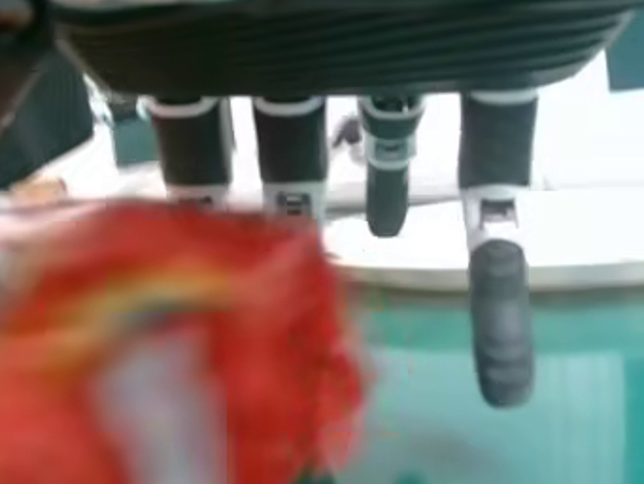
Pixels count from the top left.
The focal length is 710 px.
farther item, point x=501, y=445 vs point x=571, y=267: Point x=571, y=267.
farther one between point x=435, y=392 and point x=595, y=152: Point x=595, y=152.
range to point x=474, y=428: 15.0 cm.
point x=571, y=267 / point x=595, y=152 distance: 41.4 cm.
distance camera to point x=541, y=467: 12.8 cm.
